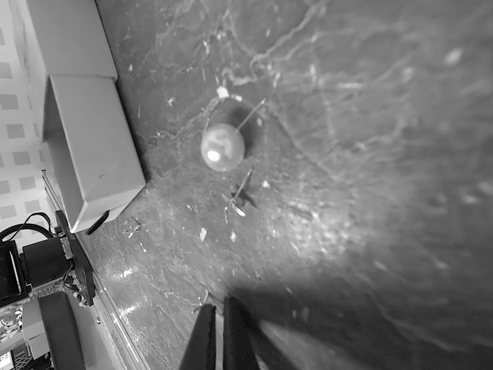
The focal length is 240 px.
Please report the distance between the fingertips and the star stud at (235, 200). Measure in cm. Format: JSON {"estimate_cm": 4.9}
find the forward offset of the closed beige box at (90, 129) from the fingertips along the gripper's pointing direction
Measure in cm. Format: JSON {"estimate_cm": 5.7}
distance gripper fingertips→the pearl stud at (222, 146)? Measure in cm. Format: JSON {"estimate_cm": 6.7}
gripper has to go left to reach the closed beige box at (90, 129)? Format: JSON {"estimate": true}
